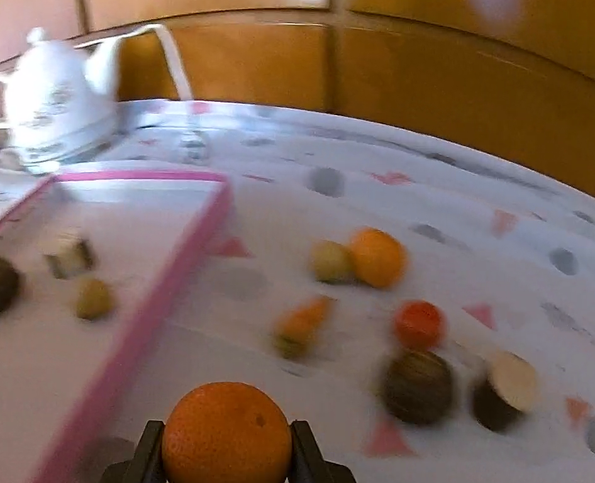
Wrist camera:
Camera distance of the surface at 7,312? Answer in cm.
Roughly 20 cm.

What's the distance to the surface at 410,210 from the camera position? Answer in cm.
Roughly 32 cm.

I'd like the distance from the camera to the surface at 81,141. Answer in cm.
Roughly 42 cm.

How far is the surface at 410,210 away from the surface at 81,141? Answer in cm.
Roughly 39 cm.

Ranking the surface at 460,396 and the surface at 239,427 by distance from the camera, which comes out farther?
The surface at 460,396.

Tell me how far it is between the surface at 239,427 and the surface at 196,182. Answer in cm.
Roughly 24 cm.

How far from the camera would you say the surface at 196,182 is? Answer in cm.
Roughly 30 cm.

